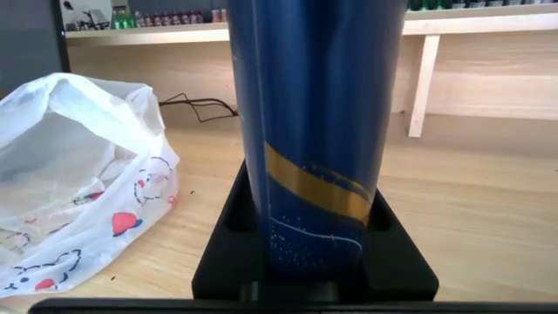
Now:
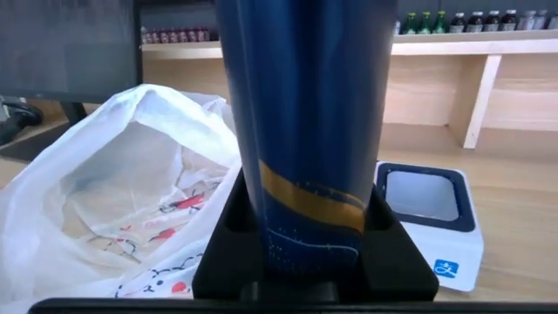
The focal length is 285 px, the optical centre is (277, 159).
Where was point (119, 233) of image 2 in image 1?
[22, 226]
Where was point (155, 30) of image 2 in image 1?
[147, 15]
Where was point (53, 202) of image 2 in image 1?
out of view
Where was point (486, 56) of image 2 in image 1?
[424, 36]
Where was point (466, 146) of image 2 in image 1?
[410, 134]
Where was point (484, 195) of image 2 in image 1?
[406, 190]
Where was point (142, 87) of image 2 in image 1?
[53, 76]
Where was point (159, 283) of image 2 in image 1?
[24, 280]
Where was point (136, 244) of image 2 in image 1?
[32, 238]
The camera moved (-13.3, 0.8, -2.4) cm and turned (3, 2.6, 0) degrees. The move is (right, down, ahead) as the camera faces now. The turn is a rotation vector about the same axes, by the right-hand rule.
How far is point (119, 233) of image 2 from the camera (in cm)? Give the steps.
Match in image 1: (22, 226)
Lens distortion: small
Corrected for the turn = (22, 226) rotated by (-3, -2.6, 0) degrees = (-6, 245)
Disparity in x = -6 - 119 = -125 px
Pixels from centre = -6 - 277 = -283 px
Depth = (focal length · move right - pixels from centre · move ahead) / disparity = (285 · (-13.3) - (-283) · (-2.4)) / (-125) = (-3790.5 - 679.2) / (-125) = -4469.7 / (-125) = 35.8 cm
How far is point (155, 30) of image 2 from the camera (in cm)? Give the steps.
Match in image 1: (147, 15)
Lens distortion: small
Corrected for the turn = (147, 15) rotated by (-3, -2.6, 0) degrees = (135, 30)
Disparity in x = 135 - 155 = -20 px
Pixels from centre = 135 - 277 = -142 px
Depth = (focal length · move right - pixels from centre · move ahead) / disparity = (285 · (-13.3) - (-142) · (-2.4)) / (-20) = (-3790.5 - 340.8) / (-20) = -4131.3 / (-20) = 206.6 cm
